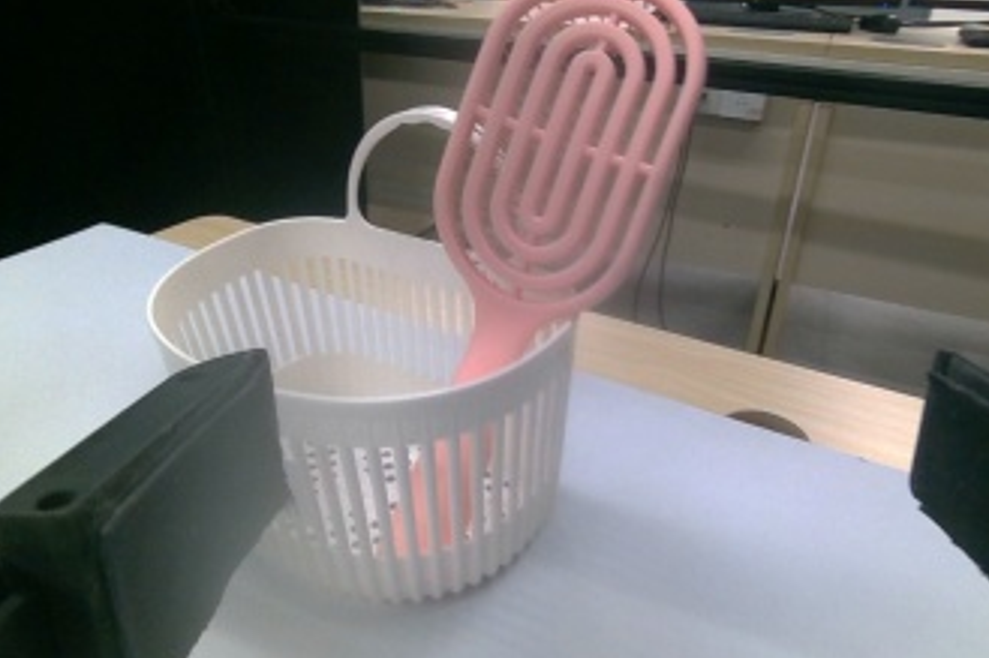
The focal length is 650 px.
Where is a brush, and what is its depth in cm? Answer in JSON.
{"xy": [575, 163], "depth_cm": 21.0}
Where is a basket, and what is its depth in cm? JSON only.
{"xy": [347, 464], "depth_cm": 19.5}
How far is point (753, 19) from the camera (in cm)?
137.8
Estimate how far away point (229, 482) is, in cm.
7.2
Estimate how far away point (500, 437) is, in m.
0.21
